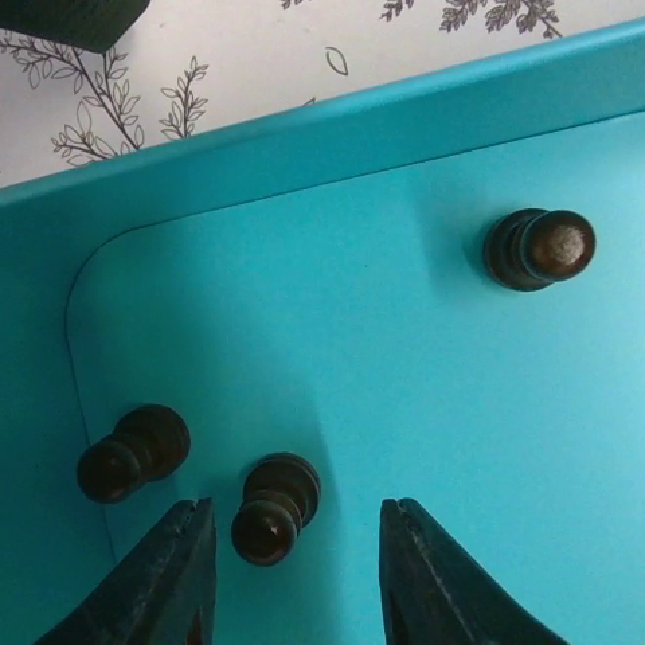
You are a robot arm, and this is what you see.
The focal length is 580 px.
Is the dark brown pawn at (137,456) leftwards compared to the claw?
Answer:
yes
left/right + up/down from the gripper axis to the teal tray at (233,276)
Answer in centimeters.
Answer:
left: 1.3 cm, up: 2.8 cm
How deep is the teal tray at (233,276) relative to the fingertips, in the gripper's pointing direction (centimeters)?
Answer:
around 4.5 cm
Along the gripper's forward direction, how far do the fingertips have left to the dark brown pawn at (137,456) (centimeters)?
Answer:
around 1.5 cm
